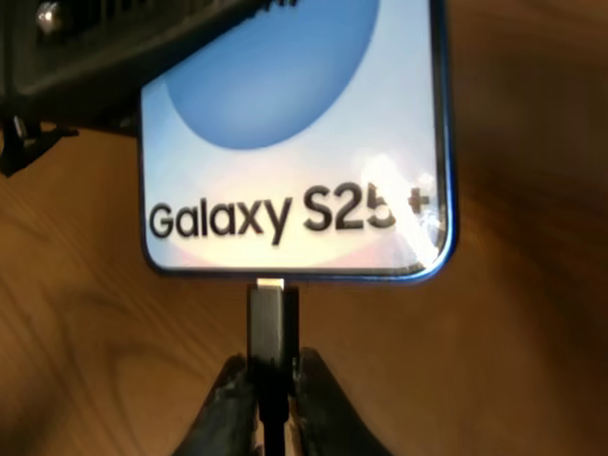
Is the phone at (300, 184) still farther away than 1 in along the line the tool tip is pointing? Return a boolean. False
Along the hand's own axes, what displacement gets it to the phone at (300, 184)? Right: 0.3 in, up: 1.7 in and forward: 0.5 in
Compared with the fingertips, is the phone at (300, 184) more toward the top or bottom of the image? Top
